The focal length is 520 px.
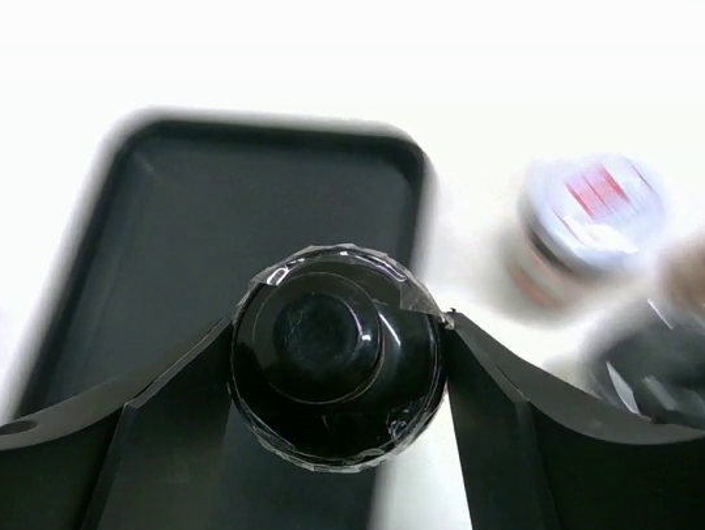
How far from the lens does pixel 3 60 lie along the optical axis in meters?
0.46

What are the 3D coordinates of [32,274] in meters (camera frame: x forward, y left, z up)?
(0.378, 0.236, -0.007)

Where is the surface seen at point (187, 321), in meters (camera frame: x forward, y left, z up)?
(0.347, 0.111, -0.038)

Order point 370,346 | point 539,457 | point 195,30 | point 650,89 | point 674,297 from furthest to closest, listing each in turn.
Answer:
1. point 195,30
2. point 650,89
3. point 674,297
4. point 370,346
5. point 539,457

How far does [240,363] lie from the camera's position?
4.99 inches

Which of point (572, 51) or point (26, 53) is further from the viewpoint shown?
point (26, 53)

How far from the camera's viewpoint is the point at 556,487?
2.56 inches

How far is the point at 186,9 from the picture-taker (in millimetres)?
445

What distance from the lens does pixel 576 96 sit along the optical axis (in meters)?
0.36

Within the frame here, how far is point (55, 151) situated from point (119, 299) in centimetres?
14.9

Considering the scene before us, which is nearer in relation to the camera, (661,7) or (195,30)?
(661,7)

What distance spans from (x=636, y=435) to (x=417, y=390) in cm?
6.3

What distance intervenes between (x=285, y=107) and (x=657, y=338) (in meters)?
0.30

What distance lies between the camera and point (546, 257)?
252mm

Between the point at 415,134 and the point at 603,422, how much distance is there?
32.1 cm

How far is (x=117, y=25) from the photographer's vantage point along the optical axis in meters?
0.45

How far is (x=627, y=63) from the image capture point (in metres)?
0.36

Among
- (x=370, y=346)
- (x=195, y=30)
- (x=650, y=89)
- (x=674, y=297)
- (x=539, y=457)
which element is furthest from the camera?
(x=195, y=30)

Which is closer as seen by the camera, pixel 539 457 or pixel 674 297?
pixel 539 457

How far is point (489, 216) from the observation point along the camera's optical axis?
0.34 meters

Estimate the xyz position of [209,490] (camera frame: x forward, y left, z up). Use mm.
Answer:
(122, 34, -54)

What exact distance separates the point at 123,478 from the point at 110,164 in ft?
1.13

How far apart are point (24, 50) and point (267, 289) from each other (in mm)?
473
